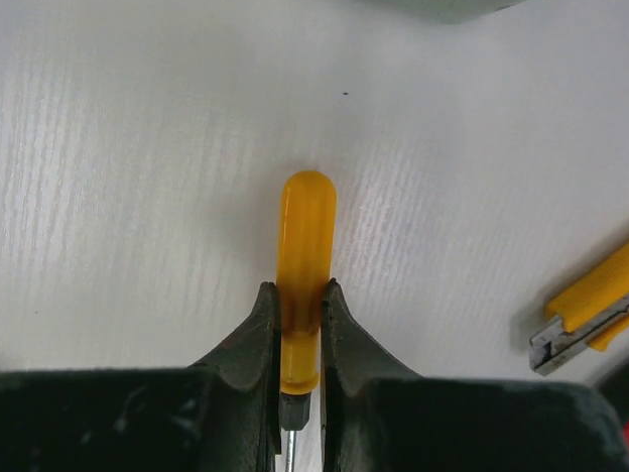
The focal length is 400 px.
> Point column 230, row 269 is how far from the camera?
Approximately 15.6 centimetres.
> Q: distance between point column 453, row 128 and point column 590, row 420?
About 13.3 centimetres.
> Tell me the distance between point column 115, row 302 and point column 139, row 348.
2.2 centimetres or so.
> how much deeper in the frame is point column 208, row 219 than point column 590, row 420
My estimate is 11.8 centimetres.
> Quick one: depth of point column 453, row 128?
Looks like 14.9 centimetres.
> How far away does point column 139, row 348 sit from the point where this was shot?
I'd say 16.1 centimetres.
